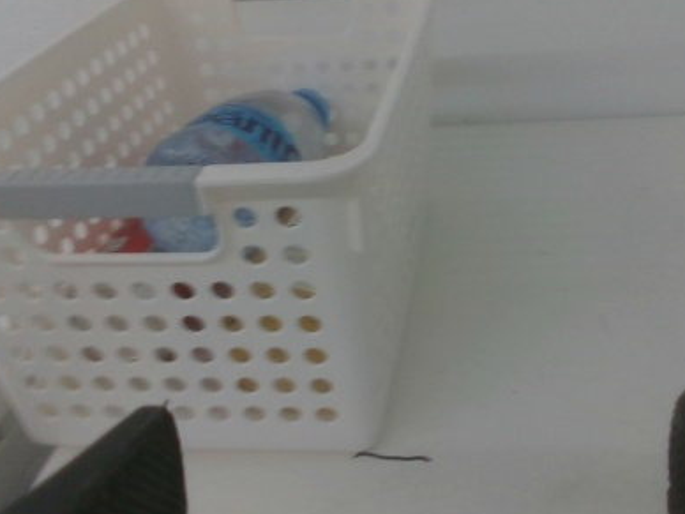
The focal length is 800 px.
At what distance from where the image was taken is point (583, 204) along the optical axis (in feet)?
1.66

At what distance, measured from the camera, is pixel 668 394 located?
35.5cm

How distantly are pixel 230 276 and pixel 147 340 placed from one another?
0.05 meters

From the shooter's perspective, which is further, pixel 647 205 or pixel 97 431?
pixel 647 205

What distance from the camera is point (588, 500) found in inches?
12.36

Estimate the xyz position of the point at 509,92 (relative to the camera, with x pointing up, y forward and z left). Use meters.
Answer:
(0.126, 0.604, -0.127)

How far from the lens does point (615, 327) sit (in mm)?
399

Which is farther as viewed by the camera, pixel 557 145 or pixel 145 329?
pixel 557 145

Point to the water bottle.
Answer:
(240, 133)

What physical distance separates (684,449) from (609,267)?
34.9cm

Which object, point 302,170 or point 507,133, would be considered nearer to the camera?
point 302,170

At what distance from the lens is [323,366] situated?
0.30 meters

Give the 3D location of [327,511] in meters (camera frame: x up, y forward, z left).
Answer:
(-0.103, 0.328, 0.006)

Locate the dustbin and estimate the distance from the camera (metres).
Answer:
(285, 331), 0.296 metres

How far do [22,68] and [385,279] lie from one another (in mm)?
188

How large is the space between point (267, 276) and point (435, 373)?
141 millimetres

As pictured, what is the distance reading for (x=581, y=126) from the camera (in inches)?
23.58

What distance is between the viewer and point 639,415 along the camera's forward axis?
34.8cm

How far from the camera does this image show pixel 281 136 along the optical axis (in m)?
0.38
